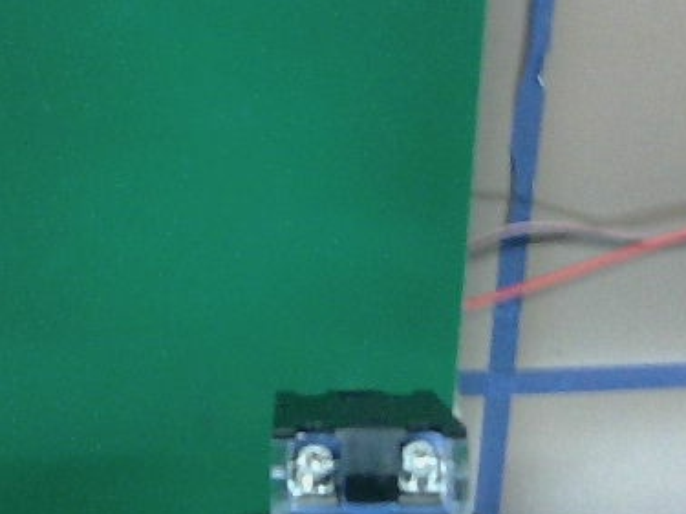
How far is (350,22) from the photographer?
0.628 feet

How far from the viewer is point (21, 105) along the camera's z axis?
0.605 ft

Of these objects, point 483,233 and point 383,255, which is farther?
point 483,233

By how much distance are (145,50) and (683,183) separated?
7.58 inches

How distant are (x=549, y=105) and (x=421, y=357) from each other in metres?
0.11

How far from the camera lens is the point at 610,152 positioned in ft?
0.94

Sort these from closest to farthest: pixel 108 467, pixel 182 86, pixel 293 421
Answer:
pixel 293 421, pixel 182 86, pixel 108 467

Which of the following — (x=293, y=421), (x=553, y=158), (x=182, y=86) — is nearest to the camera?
(x=293, y=421)

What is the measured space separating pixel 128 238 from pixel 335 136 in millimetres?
54

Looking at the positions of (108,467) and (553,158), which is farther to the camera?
(553,158)

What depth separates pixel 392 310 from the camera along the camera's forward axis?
0.21 metres

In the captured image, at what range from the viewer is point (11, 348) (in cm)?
19.8

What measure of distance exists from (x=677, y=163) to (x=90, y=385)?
8.03 inches

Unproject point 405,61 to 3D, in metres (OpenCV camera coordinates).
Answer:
(0.014, -0.045, 0.195)

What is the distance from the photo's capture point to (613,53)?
0.28m

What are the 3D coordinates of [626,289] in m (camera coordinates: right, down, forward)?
(0.098, 0.011, 0.301)

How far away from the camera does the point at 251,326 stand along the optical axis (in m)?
0.21

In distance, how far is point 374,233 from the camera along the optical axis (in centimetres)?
20.5

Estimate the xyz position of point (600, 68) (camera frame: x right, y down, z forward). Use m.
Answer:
(0.083, -0.061, 0.279)

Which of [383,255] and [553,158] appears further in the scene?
[553,158]

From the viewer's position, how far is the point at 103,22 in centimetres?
18.3

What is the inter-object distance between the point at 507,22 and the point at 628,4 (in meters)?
0.04

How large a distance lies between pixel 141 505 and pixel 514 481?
15.3 cm
